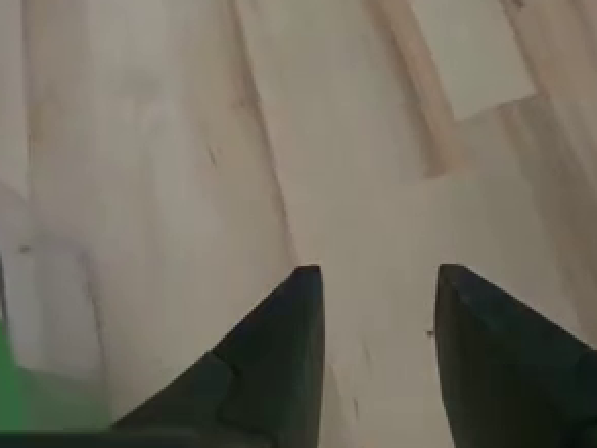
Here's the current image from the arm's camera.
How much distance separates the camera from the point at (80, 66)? In this image, the depth of the point at (80, 66) is roughly 39.5 centimeters.
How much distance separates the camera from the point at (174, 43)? In this image, the depth of the point at (174, 43) is roughly 38.2 centimeters.
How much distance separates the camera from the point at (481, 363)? In this image, the depth of the point at (481, 363) is roughly 8.3 centimeters.
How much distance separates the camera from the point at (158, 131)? In this image, the depth of the point at (158, 131) is roughly 36.4 centimeters.
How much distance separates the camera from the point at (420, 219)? In this image, the depth of the point at (420, 219) is roughly 31.1 centimeters.
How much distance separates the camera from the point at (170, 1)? In this image, the depth of the point at (170, 1) is roughly 39.3 centimeters.
